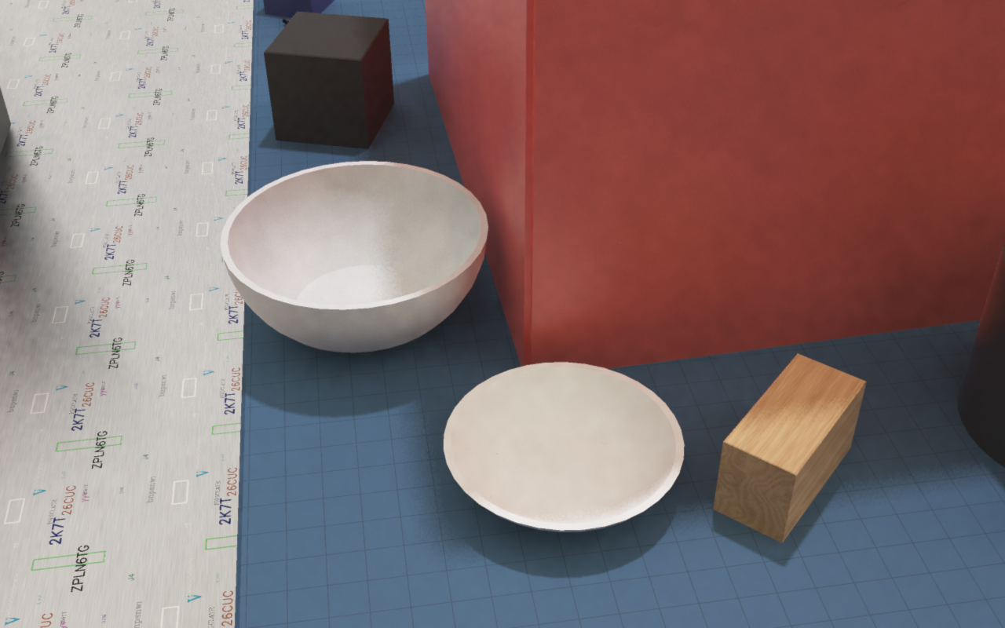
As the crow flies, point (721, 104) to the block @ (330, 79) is 26.8 cm.
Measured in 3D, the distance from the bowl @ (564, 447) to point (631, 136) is 12.4 cm.
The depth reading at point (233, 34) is 251.9 cm.
